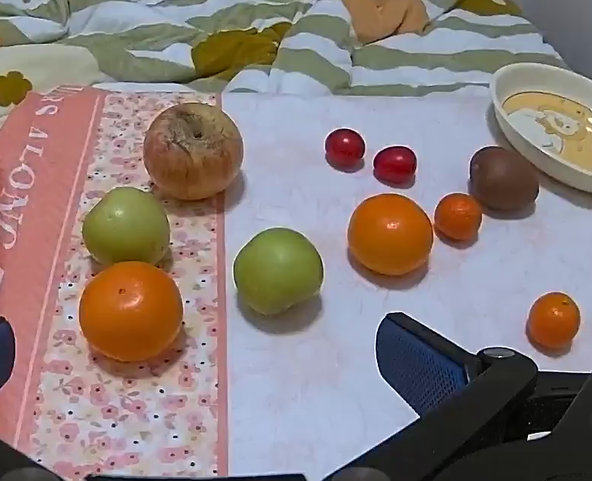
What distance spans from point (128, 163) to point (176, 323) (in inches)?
7.07

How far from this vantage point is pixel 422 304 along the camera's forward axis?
37.0 centimetres

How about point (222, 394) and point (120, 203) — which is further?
point (120, 203)

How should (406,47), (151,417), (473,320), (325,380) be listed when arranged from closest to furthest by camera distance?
(151,417) < (325,380) < (473,320) < (406,47)

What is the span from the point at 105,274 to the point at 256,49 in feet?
2.234

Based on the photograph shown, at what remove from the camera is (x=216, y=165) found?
0.378 meters

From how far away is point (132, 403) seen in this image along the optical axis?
0.296m

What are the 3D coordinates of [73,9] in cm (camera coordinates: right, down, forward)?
(-41.7, -44.3, 95.5)

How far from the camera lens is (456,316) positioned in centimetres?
36.5

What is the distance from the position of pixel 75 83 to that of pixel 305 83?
362 millimetres

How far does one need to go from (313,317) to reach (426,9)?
0.949 meters

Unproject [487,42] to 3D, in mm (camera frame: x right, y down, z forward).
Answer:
(401, -386, 1049)

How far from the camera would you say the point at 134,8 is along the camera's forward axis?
942 millimetres

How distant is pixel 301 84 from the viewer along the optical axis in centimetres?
80.2

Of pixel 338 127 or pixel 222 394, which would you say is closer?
pixel 222 394

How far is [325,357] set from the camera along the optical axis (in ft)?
1.096

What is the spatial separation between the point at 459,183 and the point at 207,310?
241mm

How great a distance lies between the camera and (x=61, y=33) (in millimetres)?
942

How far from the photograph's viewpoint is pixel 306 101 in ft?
1.712

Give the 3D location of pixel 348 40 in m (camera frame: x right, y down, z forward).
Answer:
(0.101, -0.354, 0.965)

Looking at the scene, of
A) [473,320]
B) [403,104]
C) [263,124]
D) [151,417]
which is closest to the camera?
[151,417]

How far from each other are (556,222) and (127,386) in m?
0.357

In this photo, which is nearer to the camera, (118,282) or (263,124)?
(118,282)
